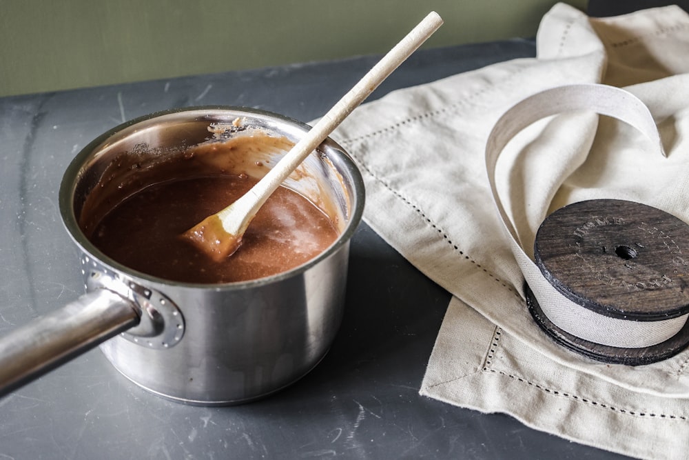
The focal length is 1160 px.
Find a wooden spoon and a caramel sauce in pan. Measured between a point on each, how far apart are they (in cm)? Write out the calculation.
Wooden spoon: pixel (249, 204), depth ≈ 68.0 cm
Caramel sauce in pan: pixel (197, 201), depth ≈ 73.4 cm
Gap in the image plane ≈ 3.7 cm
Depth gap = 73.4 - 68.0 = 5.4 cm
Total distance = √(gap in the image plane² + depth gap²) = √(3.7² + 5.4²) = 6.5 cm
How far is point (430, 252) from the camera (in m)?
0.761
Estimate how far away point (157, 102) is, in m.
0.881
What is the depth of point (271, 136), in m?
0.725
